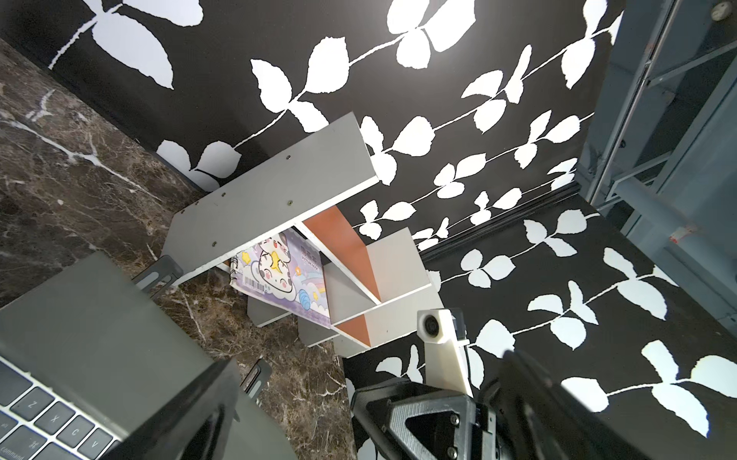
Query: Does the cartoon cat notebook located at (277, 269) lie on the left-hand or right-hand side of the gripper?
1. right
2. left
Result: 2. left
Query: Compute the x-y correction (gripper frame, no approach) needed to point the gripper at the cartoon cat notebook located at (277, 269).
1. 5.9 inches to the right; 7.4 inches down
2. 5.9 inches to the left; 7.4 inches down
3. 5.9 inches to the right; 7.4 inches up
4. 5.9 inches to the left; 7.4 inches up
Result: 2. 5.9 inches to the left; 7.4 inches down
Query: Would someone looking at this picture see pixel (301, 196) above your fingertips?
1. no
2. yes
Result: 2. yes
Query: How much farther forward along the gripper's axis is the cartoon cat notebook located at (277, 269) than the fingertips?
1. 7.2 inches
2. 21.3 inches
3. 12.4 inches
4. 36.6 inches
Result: 3. 12.4 inches
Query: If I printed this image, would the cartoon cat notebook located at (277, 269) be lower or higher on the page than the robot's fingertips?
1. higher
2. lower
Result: 1. higher
